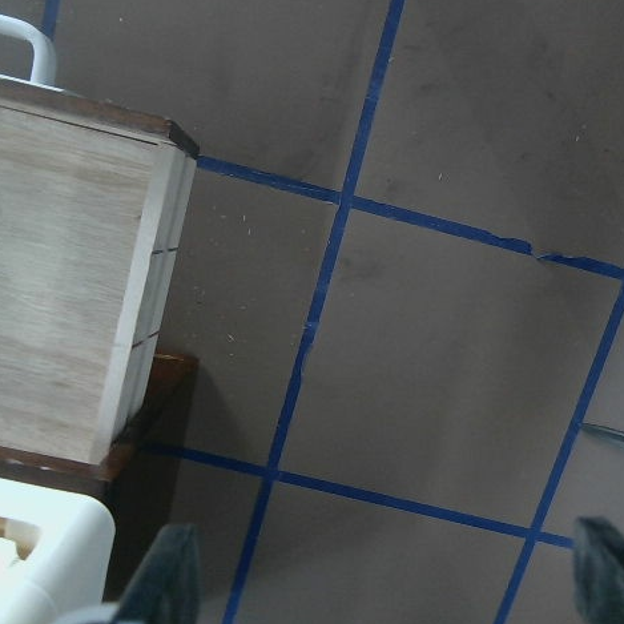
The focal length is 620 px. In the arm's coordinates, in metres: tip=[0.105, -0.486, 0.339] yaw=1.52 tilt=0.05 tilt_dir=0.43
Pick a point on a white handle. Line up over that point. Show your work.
White handle: at (20, 32)
Spot straight below the gripper: (342, 321)
Offset right in the image ≈ -0.165 m
Offset up in the image ≈ 0.182 m
Image right, in the arm's axes = (cos(yaw), sin(yaw)) = (cos(1.52), sin(1.52)) = (0.051, 0.999)
Image up, in the arm's axes = (-sin(yaw), cos(yaw)) = (-0.999, 0.051)
Move = offset right × image right + offset up × image up = -0.165 × (0.051, 0.999) + 0.182 × (-0.999, 0.051) = (-0.190, -0.156) m
Target = tip + move = (0.105, -0.486) + (-0.190, -0.156) = (-0.085, -0.642) m
Length of the move = √((-0.190)² + (-0.156)²) = 0.246 m
Lined up to begin with (within 0.02 m)? 0.246 ≥ 0.02, so no
